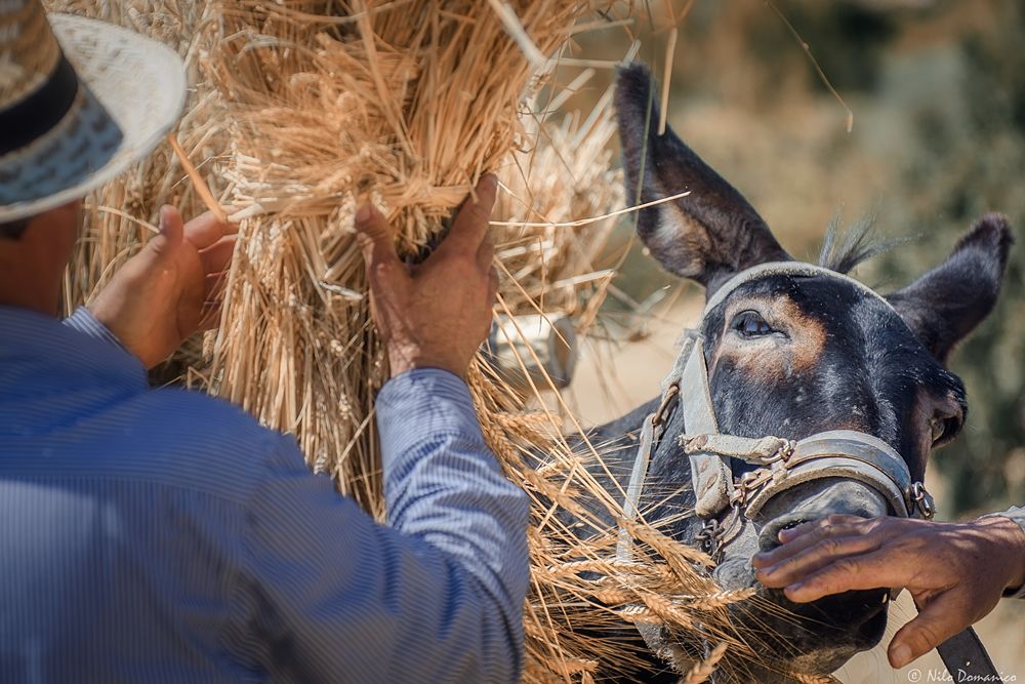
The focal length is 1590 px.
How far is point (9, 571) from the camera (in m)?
1.103
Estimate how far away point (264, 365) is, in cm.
148.7
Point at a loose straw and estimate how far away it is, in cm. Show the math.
Position in the image: (589, 218)
Endpoints: (493, 225), (690, 192)
Apparent size = √((690 - 493)² + (225 - 192)²) = 200 px
Physical size ≈ 18.0 cm
Distance from the camera = focal length · physical size / apparent size = 1590 · 18.0 / 200 = 143.1 cm
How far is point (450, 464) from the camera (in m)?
1.266
